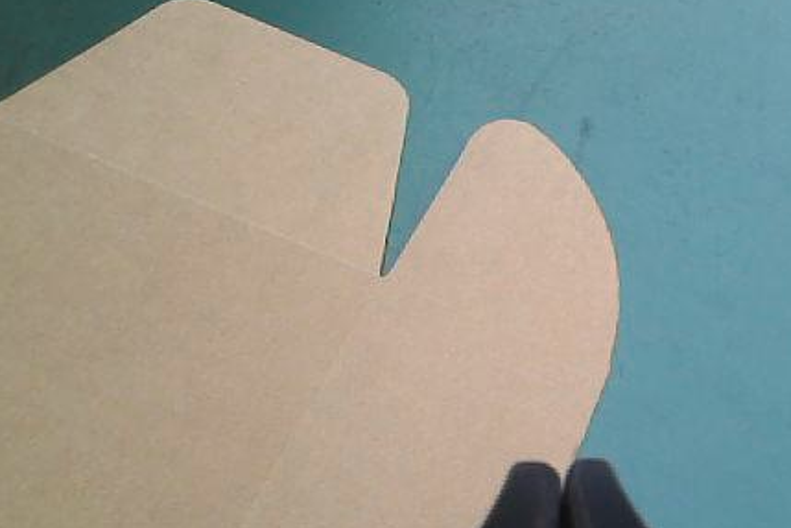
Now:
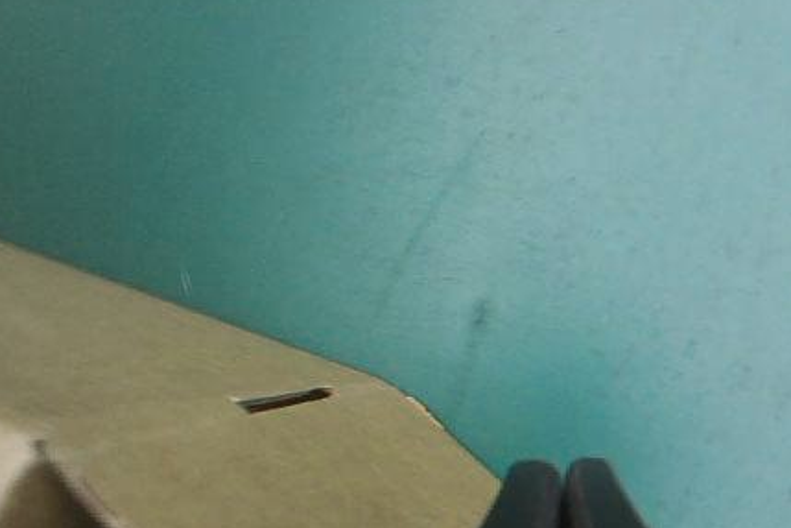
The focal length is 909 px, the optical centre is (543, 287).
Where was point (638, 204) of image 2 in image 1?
[693, 73]
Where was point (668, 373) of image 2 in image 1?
[724, 165]
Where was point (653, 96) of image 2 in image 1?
[695, 20]
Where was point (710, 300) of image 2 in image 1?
[745, 126]
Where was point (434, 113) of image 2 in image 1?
[558, 17]
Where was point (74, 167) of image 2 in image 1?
[318, 24]
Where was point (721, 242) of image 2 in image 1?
[747, 97]
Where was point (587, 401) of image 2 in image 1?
[673, 178]
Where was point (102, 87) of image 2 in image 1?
out of view
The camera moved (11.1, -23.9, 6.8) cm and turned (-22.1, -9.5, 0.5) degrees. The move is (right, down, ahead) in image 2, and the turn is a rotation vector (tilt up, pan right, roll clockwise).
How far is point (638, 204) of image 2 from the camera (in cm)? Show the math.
Match in image 1: (693, 73)
Lens distortion: small
With the camera's turn undone = (693, 73) rotated by (22.1, 9.5, -0.5) degrees = (899, -384)
Shift in y = -384 - 204 = -588 px
Pixels from centre = -384 - 287 = -671 px
Depth = (focal length · move down - pixels from centre · move ahead) / shift = (909 · (-23.9) - (-671) · 6.8) / (-588) = (-21725.1 - (-4562.8)) / (-588) = -17162.3 / (-588) = 29.2 cm
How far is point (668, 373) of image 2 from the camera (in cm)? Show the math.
Match in image 1: (724, 165)
Lens distortion: small
With the camera's turn undone = (724, 165) rotated by (22.1, 9.5, -0.5) degrees = (926, -255)
Shift in y = -255 - 373 = -628 px
Pixels from centre = -255 - 287 = -542 px
Depth = (focal length · move down - pixels from centre · move ahead) / shift = (909 · (-23.9) - (-542) · 6.8) / (-628) = (-21725.1 - (-3685.6)) / (-628) = -18039.5 / (-628) = 28.7 cm
